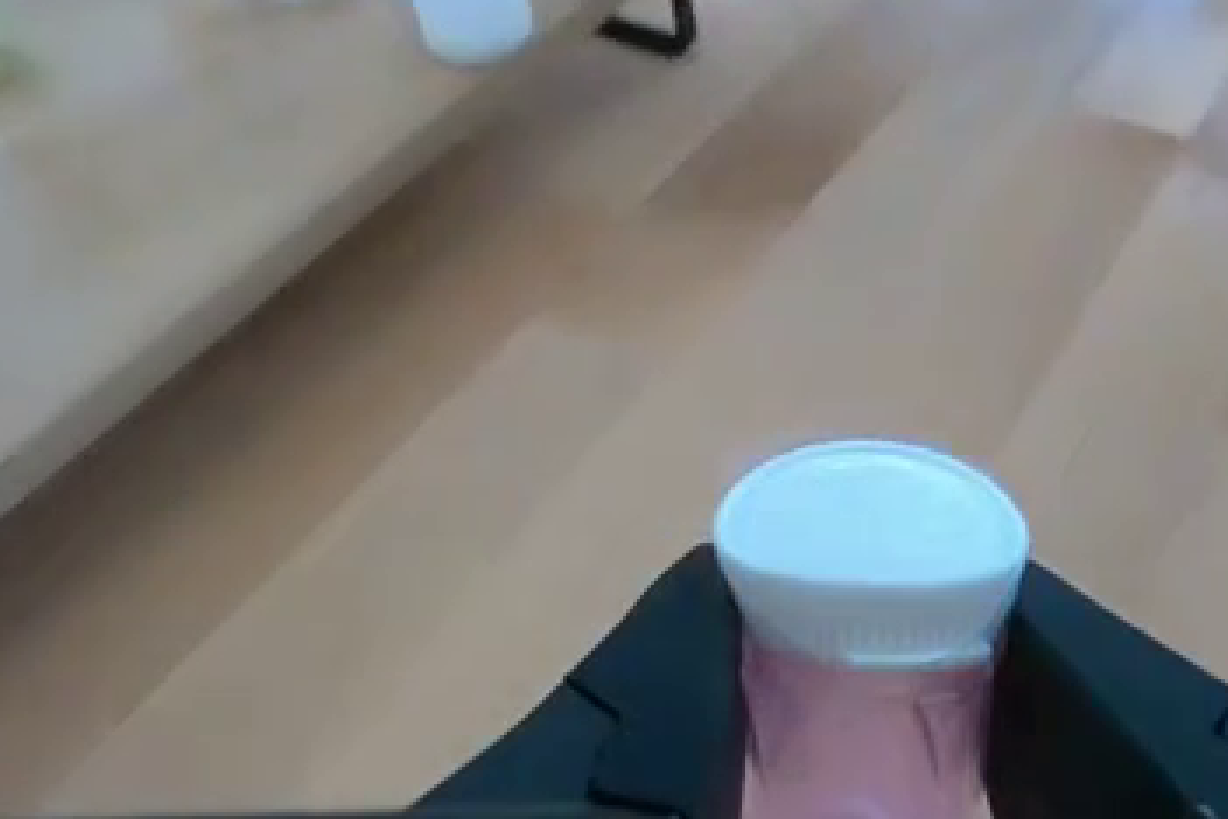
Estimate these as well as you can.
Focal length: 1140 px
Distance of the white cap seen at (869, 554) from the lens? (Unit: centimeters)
Roughly 9.2 cm from the viewpoint.
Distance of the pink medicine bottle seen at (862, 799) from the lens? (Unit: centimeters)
Roughly 9.4 cm from the viewpoint.
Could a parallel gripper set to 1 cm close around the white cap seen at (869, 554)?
no
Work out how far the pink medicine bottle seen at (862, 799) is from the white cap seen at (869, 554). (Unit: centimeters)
2.1 cm
